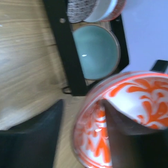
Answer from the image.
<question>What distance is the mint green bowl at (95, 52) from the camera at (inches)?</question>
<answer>12.4 inches.</answer>
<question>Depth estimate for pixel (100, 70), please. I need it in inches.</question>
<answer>12.3 inches.</answer>
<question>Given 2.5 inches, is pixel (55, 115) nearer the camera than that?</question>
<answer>No.</answer>
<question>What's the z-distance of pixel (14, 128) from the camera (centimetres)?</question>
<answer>7.6 centimetres.</answer>
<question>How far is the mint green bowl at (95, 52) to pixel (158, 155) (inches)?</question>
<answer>11.5 inches.</answer>
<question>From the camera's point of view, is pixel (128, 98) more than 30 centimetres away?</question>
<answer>No.</answer>
